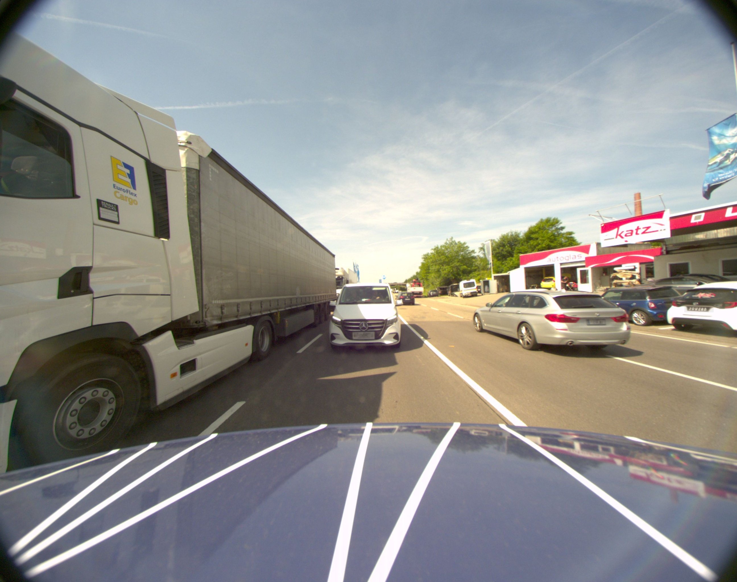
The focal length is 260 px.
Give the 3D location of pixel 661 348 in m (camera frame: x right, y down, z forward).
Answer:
(4.77, 0.89, 4.23)

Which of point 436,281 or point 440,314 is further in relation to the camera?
point 436,281

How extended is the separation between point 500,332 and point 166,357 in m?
7.82

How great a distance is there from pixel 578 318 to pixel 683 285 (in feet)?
55.6

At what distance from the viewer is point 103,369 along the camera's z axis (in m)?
2.82

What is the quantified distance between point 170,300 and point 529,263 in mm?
35986

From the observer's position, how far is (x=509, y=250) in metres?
44.0

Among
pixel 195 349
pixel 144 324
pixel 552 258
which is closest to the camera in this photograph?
pixel 144 324

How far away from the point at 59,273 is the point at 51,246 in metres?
0.23

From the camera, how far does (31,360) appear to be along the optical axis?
77.4 inches

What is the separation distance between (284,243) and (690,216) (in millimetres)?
19959

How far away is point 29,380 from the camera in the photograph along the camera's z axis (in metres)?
1.94

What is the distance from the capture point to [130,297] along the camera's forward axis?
9.24 ft

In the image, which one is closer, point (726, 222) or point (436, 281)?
point (726, 222)

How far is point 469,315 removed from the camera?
1635 cm

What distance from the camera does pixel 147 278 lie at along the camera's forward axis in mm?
3042

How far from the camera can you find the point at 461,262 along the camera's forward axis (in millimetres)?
58250

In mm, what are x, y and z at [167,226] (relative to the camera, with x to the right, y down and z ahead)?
(-2602, -863, 3333)

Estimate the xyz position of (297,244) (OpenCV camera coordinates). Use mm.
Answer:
(-2510, -1718, 8939)

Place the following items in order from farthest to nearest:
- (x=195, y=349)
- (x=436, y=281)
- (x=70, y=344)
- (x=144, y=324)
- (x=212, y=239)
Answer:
(x=436, y=281)
(x=212, y=239)
(x=195, y=349)
(x=144, y=324)
(x=70, y=344)

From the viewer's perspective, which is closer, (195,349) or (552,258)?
(195,349)

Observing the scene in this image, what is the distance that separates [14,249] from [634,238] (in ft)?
75.0

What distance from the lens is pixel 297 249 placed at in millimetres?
8899
